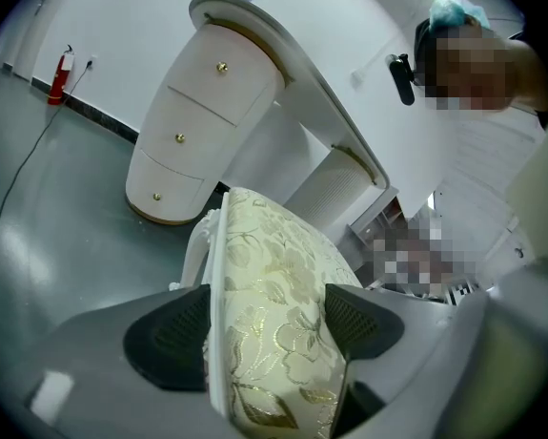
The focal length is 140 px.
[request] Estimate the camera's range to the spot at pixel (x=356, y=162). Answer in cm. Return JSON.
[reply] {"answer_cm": 61.3}
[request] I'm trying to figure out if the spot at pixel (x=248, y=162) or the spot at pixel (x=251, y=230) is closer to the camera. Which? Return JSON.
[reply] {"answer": "spot at pixel (x=251, y=230)"}
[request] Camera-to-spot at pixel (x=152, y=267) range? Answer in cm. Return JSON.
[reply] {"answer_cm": 38.9}
